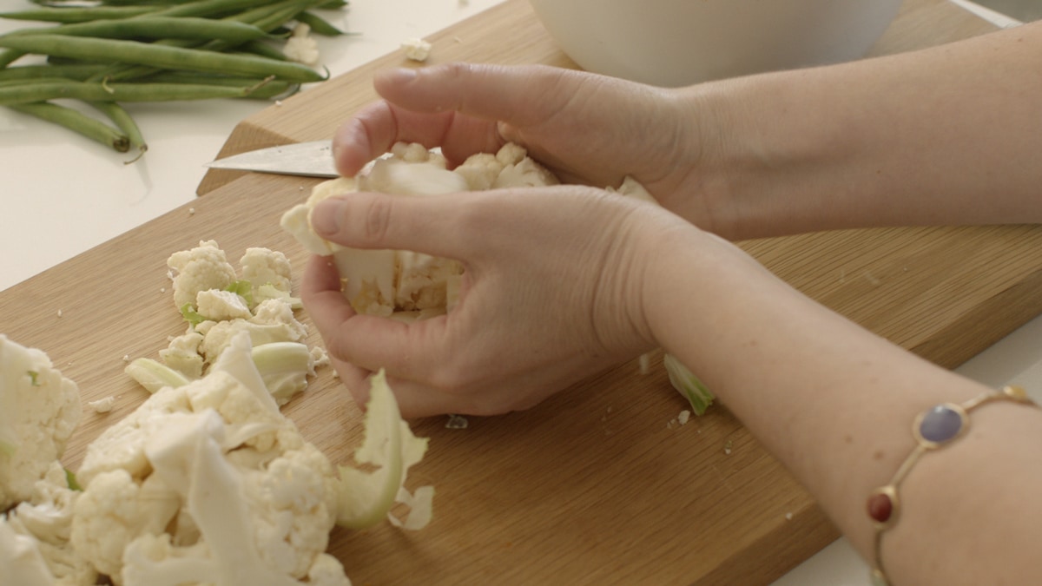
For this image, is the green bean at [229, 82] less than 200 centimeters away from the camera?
yes

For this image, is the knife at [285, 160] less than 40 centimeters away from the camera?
no

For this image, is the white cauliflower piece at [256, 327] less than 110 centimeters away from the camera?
yes

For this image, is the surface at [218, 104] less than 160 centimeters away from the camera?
yes

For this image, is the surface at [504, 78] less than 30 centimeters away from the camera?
no

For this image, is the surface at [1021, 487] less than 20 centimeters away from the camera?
no

